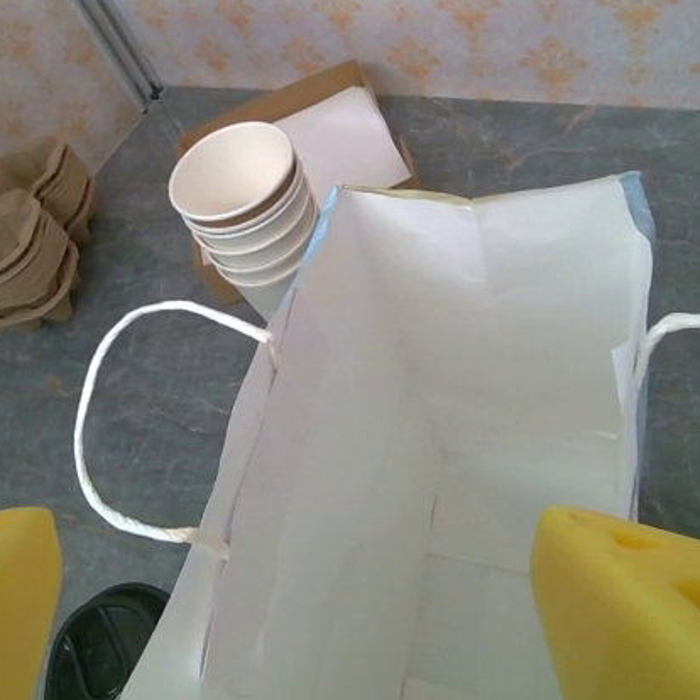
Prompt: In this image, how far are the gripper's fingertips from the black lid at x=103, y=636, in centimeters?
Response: 32.1 centimeters

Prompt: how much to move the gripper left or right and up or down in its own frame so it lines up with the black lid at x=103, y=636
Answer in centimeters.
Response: 10.3 centimeters left, 25.3 centimeters down

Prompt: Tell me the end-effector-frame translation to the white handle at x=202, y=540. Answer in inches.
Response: 1.0 inches left, 2.8 inches down, 2.6 inches forward

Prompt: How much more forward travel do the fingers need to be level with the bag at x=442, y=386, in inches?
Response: 9.2 inches

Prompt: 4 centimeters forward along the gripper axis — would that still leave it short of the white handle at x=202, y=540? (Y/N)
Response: Y

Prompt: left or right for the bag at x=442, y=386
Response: Right

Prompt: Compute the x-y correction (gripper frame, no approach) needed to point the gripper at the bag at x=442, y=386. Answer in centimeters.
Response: 8.1 centimeters right, 13.4 centimeters down

